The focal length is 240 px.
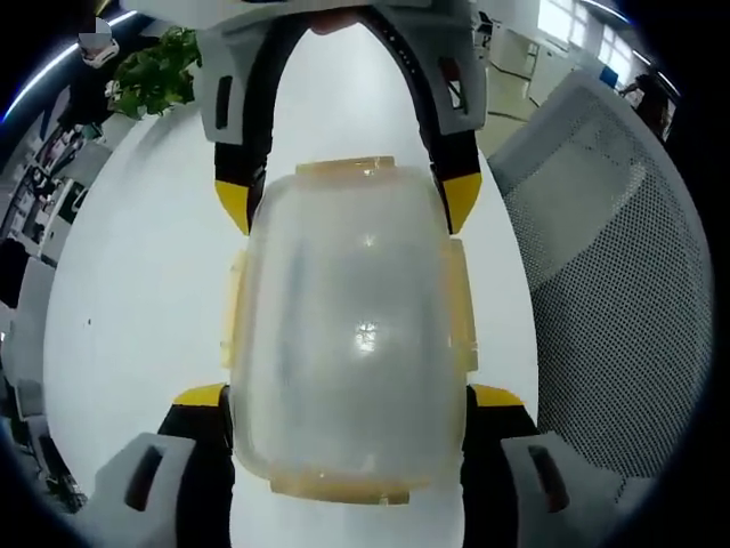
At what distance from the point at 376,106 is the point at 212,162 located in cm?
25.6

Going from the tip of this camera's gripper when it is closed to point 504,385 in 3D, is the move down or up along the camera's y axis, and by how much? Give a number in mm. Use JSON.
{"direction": "down", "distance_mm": 31}

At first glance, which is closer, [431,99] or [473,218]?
[431,99]

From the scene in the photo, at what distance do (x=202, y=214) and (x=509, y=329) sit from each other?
0.340 m

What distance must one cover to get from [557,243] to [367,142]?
23.3cm

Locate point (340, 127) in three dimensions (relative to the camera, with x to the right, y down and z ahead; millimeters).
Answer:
(-26, -192, 271)

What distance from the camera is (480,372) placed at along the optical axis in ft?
0.490

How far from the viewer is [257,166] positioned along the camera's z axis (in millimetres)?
107

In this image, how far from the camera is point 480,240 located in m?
0.190

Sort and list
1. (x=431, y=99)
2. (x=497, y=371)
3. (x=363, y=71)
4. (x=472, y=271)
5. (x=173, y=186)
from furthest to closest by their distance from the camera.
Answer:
1. (x=363, y=71)
2. (x=173, y=186)
3. (x=472, y=271)
4. (x=497, y=371)
5. (x=431, y=99)

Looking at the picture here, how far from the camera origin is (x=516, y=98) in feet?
5.505

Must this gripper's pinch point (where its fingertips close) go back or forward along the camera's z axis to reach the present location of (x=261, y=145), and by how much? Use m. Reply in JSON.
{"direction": "back", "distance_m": 0.024}

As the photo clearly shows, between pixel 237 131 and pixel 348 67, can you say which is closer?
pixel 237 131

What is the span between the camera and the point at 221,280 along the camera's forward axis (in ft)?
0.665

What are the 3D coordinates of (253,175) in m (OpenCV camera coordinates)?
(-0.056, -0.052, 0.110)

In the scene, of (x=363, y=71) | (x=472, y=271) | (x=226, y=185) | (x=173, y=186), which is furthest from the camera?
(x=363, y=71)

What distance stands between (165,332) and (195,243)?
0.105 metres

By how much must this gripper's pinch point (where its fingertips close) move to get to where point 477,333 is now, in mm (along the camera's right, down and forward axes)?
(89, -7, 37)

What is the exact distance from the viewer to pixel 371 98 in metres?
0.298

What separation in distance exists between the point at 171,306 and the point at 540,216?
399mm

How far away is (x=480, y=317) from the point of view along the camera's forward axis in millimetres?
165

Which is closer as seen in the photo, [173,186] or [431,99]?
[431,99]

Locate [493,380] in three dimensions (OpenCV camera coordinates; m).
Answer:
(0.097, 0.077, 0.145)

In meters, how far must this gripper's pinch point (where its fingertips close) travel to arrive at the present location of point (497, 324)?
0.114

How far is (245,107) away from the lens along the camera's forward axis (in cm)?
7.8

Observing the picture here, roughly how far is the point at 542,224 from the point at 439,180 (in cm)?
16.7

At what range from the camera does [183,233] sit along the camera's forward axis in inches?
9.31
